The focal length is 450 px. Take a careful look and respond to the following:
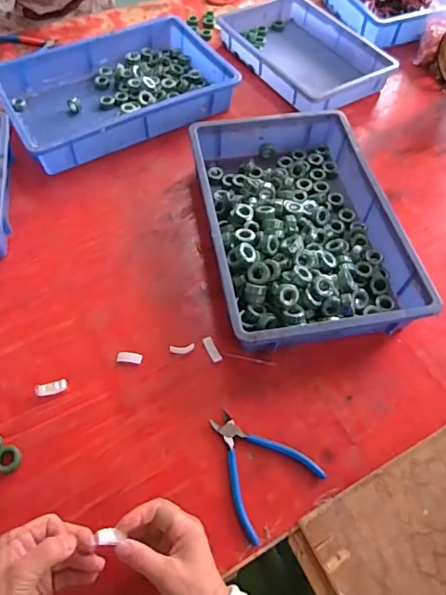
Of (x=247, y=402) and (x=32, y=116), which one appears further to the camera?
(x=32, y=116)

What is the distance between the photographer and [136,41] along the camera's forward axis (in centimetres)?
98.0

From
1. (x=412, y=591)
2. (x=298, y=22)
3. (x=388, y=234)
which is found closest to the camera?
(x=412, y=591)

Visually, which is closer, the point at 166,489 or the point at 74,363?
the point at 166,489

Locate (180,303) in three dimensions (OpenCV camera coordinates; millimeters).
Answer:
(-65, 8, 690)

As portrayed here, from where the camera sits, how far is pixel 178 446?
58.1 centimetres

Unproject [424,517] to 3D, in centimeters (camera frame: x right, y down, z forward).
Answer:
(23.6, 25.7, 54.5)

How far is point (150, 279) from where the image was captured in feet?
2.337

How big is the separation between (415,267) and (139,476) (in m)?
0.470

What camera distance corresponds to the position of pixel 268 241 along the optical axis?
26.23 inches

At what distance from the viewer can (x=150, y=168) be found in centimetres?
83.3

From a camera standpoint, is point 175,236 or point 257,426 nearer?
point 257,426

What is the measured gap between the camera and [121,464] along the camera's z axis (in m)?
0.573

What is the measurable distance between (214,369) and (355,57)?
2.707 feet

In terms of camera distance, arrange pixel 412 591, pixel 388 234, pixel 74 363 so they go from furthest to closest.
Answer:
pixel 388 234 > pixel 74 363 > pixel 412 591

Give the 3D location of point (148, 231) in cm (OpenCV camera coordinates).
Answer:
(-12.6, -11.3, 75.8)

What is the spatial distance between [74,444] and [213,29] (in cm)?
99.9

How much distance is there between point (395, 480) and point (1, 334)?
1.848 ft

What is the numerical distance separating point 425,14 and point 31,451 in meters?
1.212

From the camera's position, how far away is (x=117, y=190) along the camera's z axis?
0.808m

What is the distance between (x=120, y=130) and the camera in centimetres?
81.0

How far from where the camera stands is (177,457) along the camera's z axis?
1.890 ft

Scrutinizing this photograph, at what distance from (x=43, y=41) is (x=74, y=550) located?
1064mm
